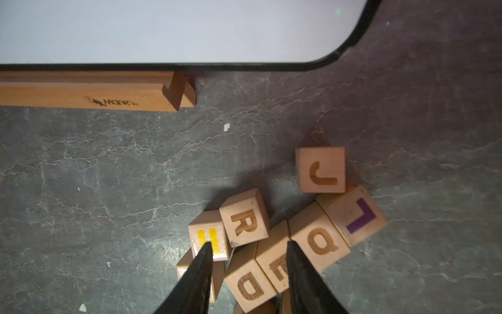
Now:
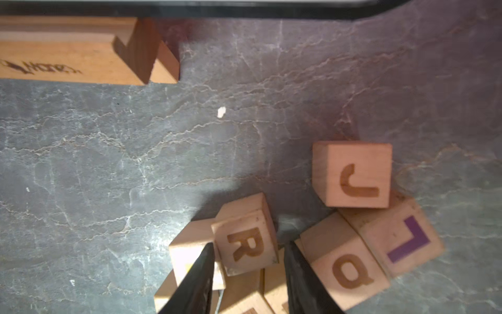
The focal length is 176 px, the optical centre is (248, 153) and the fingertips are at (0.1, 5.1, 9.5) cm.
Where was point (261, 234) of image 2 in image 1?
[255, 214]
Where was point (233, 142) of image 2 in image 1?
[236, 149]
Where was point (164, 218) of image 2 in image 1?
[182, 209]
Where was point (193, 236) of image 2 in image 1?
[205, 219]
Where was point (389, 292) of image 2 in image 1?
[362, 268]
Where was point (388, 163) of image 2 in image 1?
[342, 160]
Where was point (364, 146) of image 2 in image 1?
[325, 148]
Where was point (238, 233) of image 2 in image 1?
[238, 213]
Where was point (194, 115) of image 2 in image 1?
[206, 130]
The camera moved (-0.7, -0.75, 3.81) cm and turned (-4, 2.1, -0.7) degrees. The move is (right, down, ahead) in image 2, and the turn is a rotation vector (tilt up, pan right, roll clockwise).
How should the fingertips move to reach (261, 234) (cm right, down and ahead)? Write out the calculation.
Match in image 1: (255, 214)
Lens distortion: small
Without the rotation = (255, 214) rotated by (4, -2.1, 0.7) degrees = (248, 201)
Parallax in y = 201 − 234 = -33 px
Pixels from centre = 201 − 153 = 48 px
Depth = (focal length × move down − pixels from centre × move ahead) ÷ parallax = (176 × (-0.75) − 48 × 3.81) ÷ (-33) = (-132 − 182.88) ÷ (-33) = -314.88 ÷ (-33) = 9.5 cm
Right of the camera ≈ 0.7 cm
Down from the camera ≈ 4.1 cm
From the fingertips = (right, down, depth) − fingertips = (0.7, 4.1, 9.5) − (0.1, 5.1, 9.5) = (0.6, -1.0, 0.0) cm
Would closing now pinch that exact spot? yes
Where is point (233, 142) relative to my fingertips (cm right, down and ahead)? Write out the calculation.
Match in image 1: (236, 149)
Lens distortion: small
Without the rotation = (236, 149) rotated by (4, -2.1, 0.7) degrees = (230, 136)
Parallax in y = 136 − 142 = -6 px, too small to triangulate
Depth ≈ 12.0 cm
Right of the camera = (x − centre x) × depth ÷ focal length = (233 − 248) × 12.0 ÷ 176 = -1.0 cm
Down from the camera = (y − centre y) × depth ÷ focal length = (142 − 153) × 12.0 ÷ 176 = -0.8 cm
From the fingertips = (right, down, depth) − fingertips = (-1.0, -0.8, 12.0) − (0.1, 5.1, 9.5) = (-1.1, -5.9, 2.5) cm
Would closing now pinch that exact spot? no
